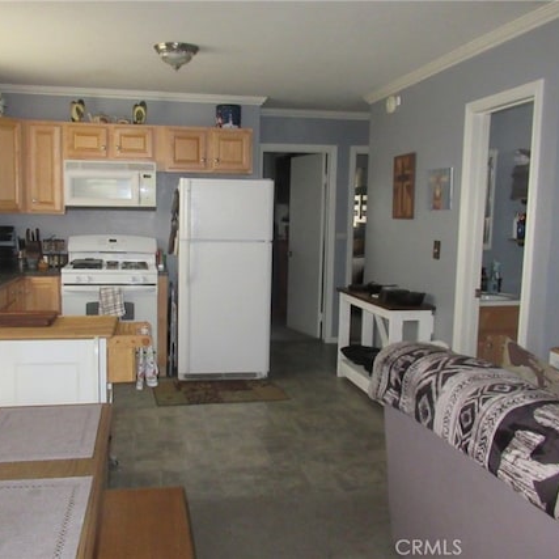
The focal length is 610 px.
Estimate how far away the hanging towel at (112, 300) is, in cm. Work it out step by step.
Edge pixels: (112, 286), (112, 316)
Physical size ~ 22.8 cm
Apparent size = 316 - 286 = 30 px
Distance from the camera = focal length * physical size / apparent size = 610 * 22.8 / 30 = 463.6 cm
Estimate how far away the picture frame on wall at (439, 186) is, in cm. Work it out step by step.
Edge pixels: (441, 168), (441, 210)
Physical size ~ 27.7 cm
Apparent size = 210 - 168 = 42 px
Distance from the camera = focal length * physical size / apparent size = 610 * 27.7 / 42 = 402.3 cm
